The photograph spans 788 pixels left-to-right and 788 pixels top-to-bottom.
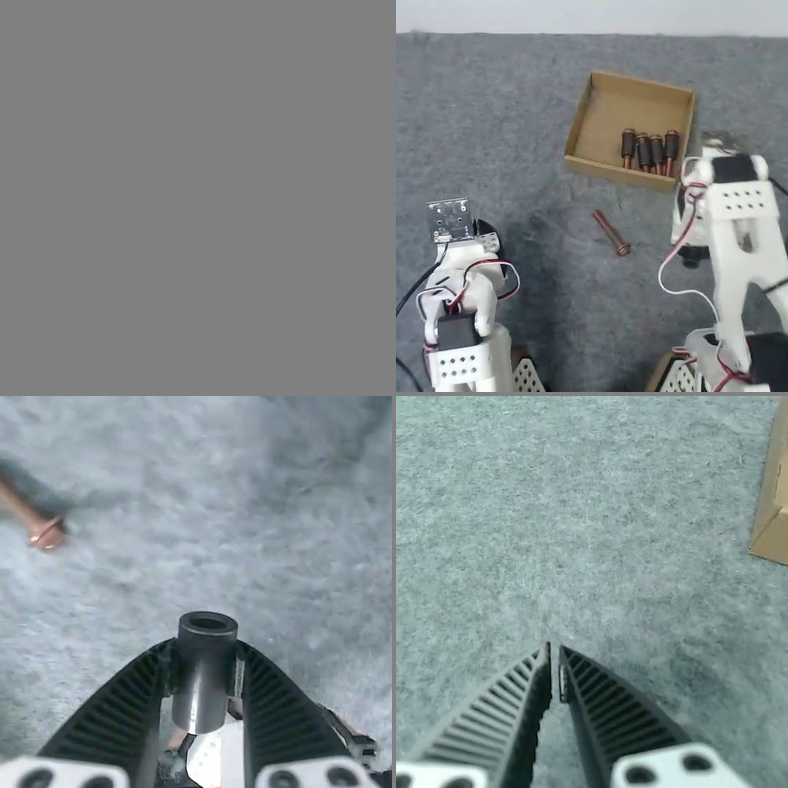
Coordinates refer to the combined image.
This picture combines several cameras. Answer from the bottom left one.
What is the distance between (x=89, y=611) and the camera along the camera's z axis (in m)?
0.21

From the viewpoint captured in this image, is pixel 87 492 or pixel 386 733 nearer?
pixel 87 492

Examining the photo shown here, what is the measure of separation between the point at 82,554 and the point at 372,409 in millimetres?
150

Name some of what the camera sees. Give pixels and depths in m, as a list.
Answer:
- sleeve (204, 670): 0.114 m

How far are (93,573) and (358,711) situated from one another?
0.19 m

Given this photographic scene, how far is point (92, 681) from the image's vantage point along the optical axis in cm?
23.9

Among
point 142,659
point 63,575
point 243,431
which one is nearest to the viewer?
point 142,659

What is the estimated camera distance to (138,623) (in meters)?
0.21

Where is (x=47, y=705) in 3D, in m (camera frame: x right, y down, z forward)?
(-0.097, 0.075, 0.252)

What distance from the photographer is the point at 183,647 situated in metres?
0.12

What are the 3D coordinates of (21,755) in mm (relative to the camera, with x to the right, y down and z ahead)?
(-126, 119, 279)

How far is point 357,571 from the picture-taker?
0.18 m

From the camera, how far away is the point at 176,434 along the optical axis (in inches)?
6.38

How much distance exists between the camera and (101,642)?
0.728 feet

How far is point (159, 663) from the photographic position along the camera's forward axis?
114 millimetres

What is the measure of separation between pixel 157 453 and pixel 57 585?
0.294 ft

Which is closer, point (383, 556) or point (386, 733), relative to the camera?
point (383, 556)

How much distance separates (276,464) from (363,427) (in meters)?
0.04
